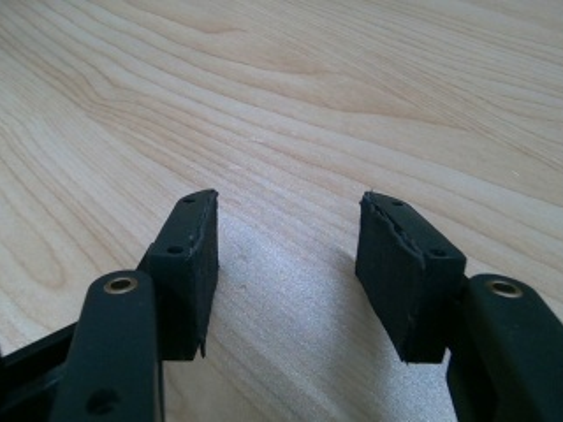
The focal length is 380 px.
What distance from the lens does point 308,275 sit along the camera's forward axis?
10.8 centimetres

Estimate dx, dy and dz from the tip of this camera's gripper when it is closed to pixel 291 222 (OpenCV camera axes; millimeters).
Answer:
(1, -3, 6)

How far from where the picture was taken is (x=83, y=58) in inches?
6.35

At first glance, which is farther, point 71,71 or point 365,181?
point 71,71

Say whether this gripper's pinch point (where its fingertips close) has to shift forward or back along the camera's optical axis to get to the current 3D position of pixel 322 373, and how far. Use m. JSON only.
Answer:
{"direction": "back", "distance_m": 0.019}

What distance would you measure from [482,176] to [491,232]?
0.023 meters

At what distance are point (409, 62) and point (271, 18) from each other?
69 mm

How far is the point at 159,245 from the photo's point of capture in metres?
0.071

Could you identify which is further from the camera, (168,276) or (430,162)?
(430,162)

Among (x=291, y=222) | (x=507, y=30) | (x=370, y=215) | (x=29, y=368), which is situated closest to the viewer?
(x=29, y=368)

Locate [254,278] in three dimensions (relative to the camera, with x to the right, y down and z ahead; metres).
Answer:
(-0.008, 0.019, 0.107)

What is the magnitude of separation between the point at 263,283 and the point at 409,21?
157mm

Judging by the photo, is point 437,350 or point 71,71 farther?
point 71,71

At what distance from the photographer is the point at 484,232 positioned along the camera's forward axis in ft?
0.395

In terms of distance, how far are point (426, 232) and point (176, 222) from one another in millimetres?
49

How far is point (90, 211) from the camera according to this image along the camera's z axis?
0.380ft

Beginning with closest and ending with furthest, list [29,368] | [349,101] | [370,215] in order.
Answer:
[29,368] → [370,215] → [349,101]

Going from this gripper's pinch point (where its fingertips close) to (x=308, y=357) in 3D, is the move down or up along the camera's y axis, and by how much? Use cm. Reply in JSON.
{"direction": "down", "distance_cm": 3.0}

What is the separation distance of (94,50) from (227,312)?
13.7cm

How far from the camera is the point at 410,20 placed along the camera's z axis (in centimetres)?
19.2

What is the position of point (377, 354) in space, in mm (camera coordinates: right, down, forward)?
(24, 36, 97)

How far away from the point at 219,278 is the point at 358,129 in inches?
3.04

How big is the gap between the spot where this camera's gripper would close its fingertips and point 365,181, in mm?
35

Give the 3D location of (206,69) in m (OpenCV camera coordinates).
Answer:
(-0.032, -0.060, 0.161)

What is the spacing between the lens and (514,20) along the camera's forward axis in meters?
0.197

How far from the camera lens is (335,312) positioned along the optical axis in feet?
0.337

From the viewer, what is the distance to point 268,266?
0.109 metres
